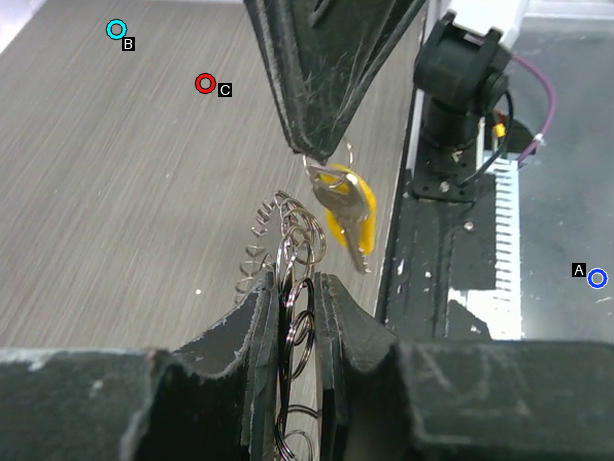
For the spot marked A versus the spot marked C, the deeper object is the spot marked C.
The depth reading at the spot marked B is 69.8 centimetres.
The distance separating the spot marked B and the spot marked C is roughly 23.9 centimetres.
